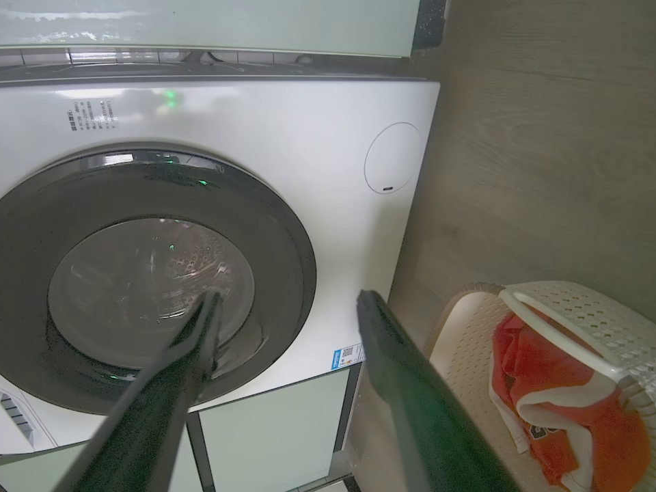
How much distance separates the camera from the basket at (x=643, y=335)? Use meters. 0.317 meters
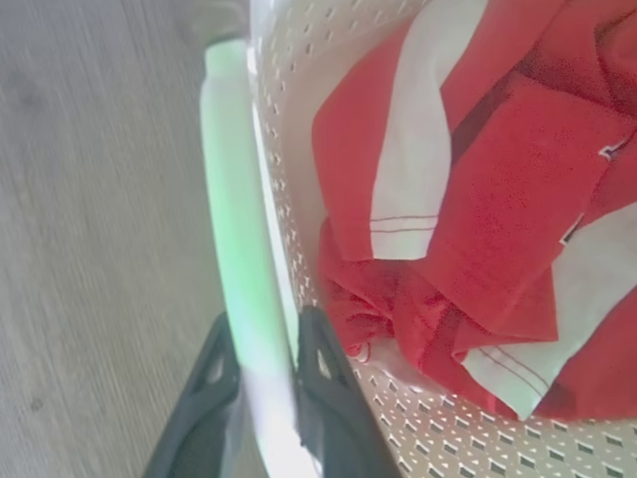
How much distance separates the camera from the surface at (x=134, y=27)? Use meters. 0.389 meters
